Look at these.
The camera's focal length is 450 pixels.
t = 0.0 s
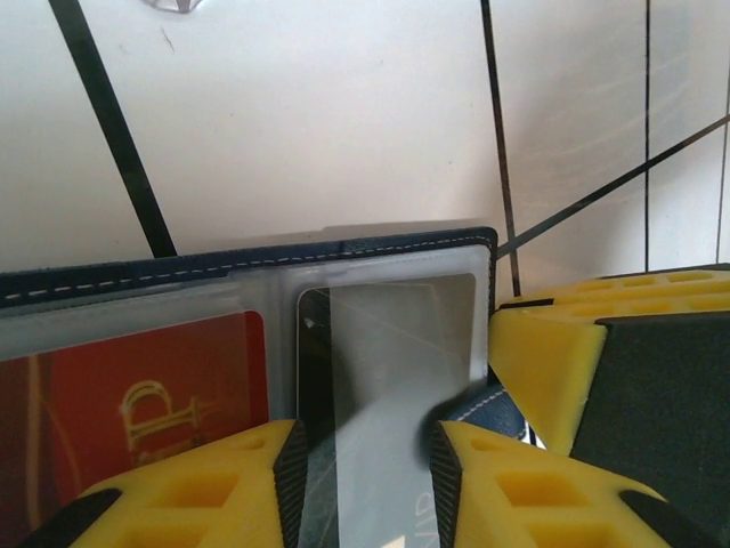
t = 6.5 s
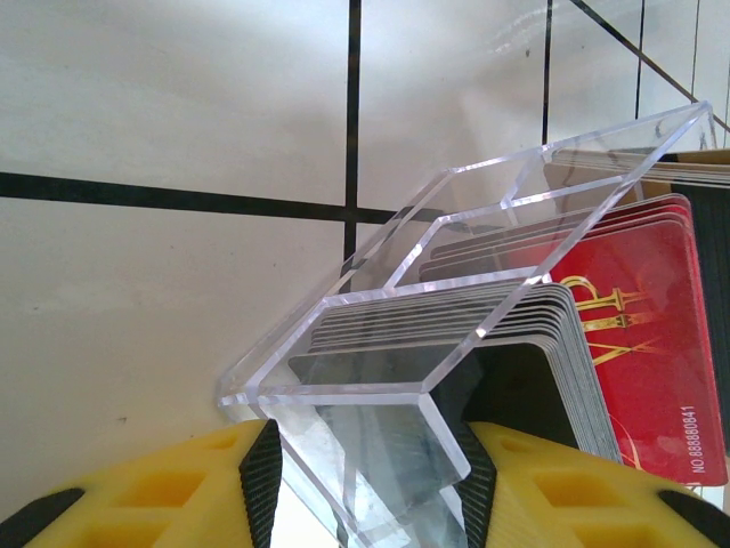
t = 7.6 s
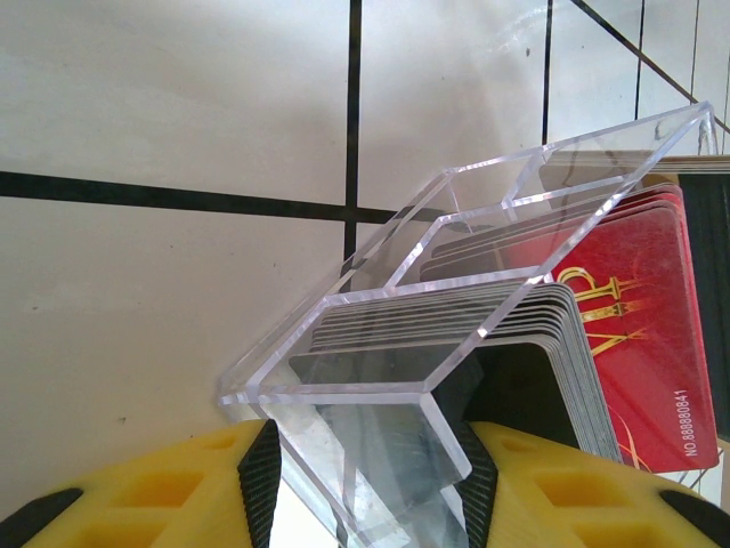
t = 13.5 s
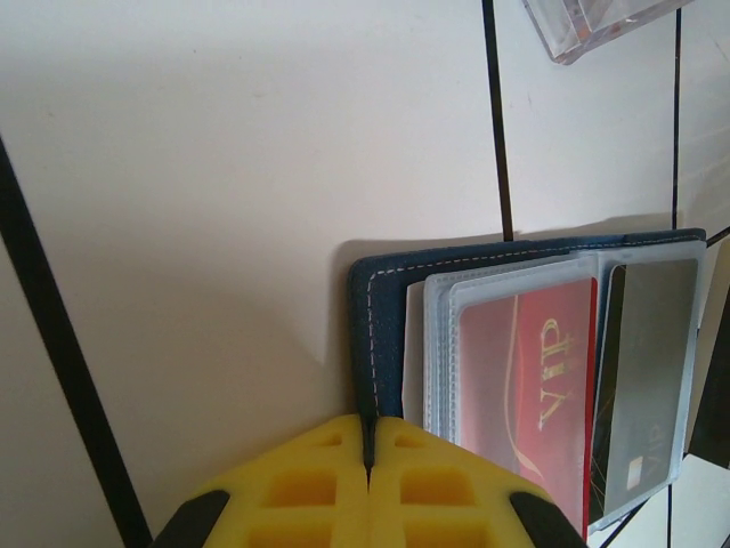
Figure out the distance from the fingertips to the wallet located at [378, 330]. 24 millimetres
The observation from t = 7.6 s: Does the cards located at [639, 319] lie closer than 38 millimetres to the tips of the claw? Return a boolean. false
